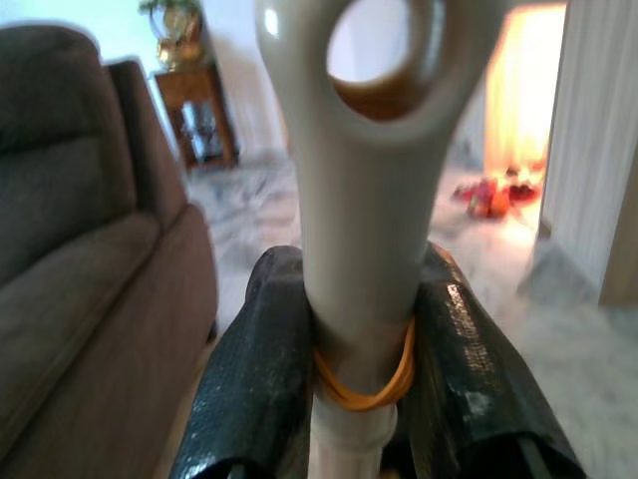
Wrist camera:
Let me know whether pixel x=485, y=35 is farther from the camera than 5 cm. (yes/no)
yes

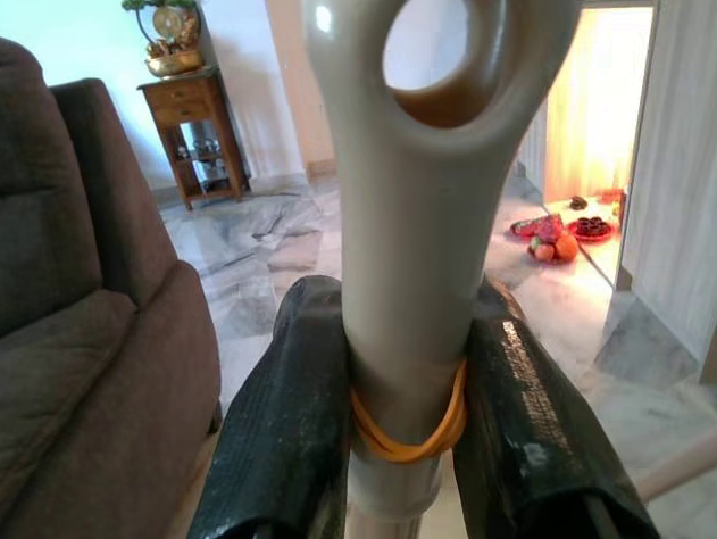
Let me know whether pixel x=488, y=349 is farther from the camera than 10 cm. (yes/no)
no

